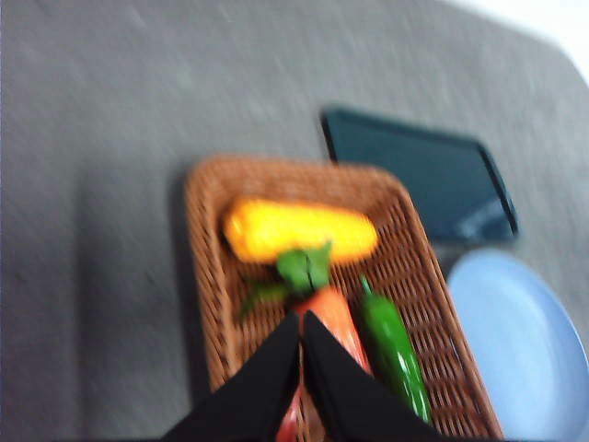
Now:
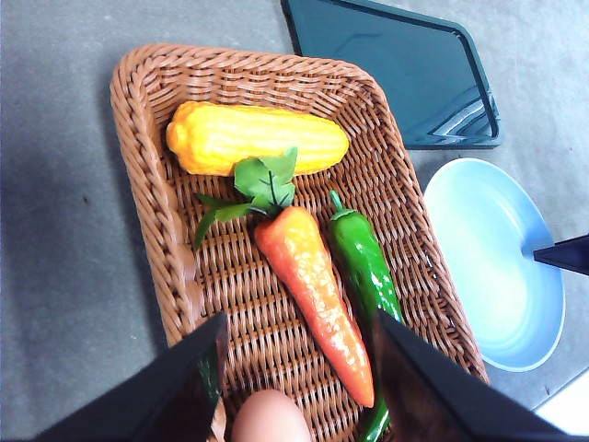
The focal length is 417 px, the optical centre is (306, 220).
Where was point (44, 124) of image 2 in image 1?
[124, 214]
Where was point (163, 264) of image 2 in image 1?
[215, 334]
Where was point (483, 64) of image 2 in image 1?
[500, 170]
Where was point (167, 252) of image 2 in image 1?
[220, 324]
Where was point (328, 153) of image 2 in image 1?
[358, 243]
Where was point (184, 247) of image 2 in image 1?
[231, 322]
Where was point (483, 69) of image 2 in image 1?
[500, 174]
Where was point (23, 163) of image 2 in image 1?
[103, 245]
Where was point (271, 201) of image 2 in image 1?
[307, 283]
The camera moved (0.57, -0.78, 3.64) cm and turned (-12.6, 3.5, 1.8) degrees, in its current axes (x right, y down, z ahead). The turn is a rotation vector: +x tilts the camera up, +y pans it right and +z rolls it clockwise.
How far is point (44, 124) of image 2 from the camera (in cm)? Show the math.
Match in image 1: (124, 214)
Lens distortion: small
With the camera's turn undone = (124, 214) rotated by (12.6, -3.5, -1.8) degrees = (86, 125)
Shift in x = 86 - 44 = 42 px
Pixels from centre = 86 - 306 = -220 px
Depth = (focal length × move right - pixels from centre × move ahead) / shift = (417 × 0.57 - (-220) × 3.64) / 42 = (237.69 - (-800.8)) / 42 = 1038.49 / 42 = 24.7 cm
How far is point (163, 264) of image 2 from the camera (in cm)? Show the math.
Match in image 1: (215, 334)
Lens distortion: small
With the camera's turn undone = (215, 334) rotated by (12.6, -3.5, -1.8) degrees = (194, 244)
Shift in x = 194 - 163 = 31 px
Pixels from centre = 194 - 306 = -112 px
Depth = (focal length × move right - pixels from centre × move ahead) / shift = (417 × 0.57 - (-112) × 3.64) / 31 = (237.69 - (-407.68)) / 31 = 645.37 / 31 = 20.8 cm
